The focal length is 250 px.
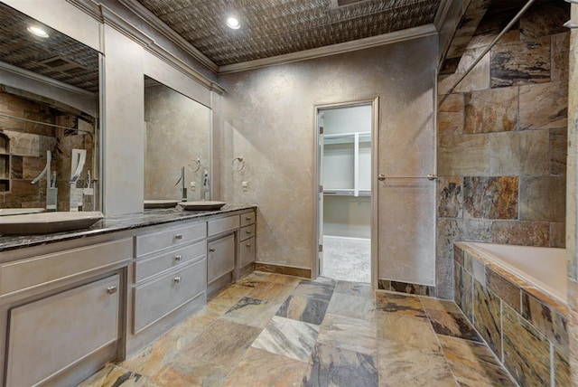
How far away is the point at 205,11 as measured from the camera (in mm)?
2246

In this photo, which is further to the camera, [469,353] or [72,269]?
[469,353]

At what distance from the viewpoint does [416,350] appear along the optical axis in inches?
64.1

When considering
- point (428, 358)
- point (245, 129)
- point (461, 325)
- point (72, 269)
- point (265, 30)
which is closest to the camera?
point (72, 269)

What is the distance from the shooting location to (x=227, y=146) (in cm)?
324

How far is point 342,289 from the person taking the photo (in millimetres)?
2580

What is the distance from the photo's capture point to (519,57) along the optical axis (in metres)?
2.18

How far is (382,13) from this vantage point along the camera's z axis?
88.2 inches

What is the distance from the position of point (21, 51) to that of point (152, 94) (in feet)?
2.92

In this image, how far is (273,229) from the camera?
304 centimetres

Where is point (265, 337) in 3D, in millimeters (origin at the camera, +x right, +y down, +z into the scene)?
(-164, 1027, 1748)

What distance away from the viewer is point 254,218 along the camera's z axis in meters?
3.08

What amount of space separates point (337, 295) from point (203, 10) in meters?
2.97

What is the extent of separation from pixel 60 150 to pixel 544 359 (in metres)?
3.02

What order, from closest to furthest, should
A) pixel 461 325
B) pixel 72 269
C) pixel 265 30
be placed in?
1. pixel 72 269
2. pixel 461 325
3. pixel 265 30

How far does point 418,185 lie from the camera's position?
249 centimetres

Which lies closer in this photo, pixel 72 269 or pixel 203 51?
pixel 72 269

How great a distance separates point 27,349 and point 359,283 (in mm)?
2598

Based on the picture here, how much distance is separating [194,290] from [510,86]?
3307 millimetres

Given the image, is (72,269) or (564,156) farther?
(564,156)

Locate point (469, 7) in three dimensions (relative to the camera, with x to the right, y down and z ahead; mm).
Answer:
(1217, -1254, 1657)

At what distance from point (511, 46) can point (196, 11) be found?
9.40ft

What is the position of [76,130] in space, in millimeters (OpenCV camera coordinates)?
(-1544, -456, 1780)
